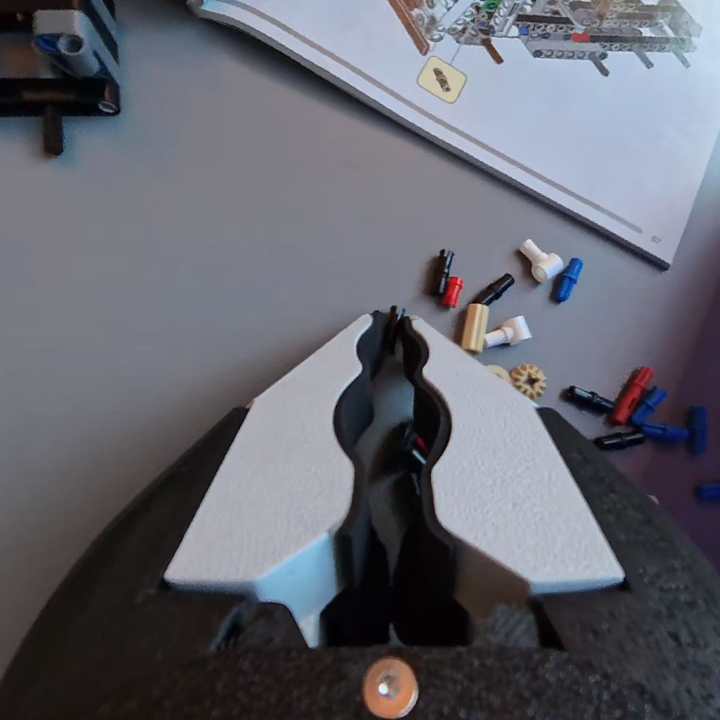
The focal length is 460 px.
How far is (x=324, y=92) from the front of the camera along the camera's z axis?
0.172 meters

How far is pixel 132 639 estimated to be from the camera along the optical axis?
60 millimetres

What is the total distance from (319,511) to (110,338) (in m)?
0.106

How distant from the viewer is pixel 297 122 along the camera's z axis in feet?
0.554

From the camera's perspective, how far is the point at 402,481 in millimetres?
146

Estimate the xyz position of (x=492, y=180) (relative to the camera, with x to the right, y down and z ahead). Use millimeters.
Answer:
(50, -67, 170)

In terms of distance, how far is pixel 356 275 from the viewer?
159mm

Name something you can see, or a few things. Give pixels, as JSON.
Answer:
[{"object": "small black pin", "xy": [394, 316]}]

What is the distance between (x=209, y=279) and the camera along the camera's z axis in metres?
0.155

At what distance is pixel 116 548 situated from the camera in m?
0.071

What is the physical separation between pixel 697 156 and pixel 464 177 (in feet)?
0.319

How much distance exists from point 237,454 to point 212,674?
3.9 centimetres

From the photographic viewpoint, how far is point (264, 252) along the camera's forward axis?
0.158 metres

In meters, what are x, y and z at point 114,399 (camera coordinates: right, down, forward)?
(-0.072, 0.012, 0.145)
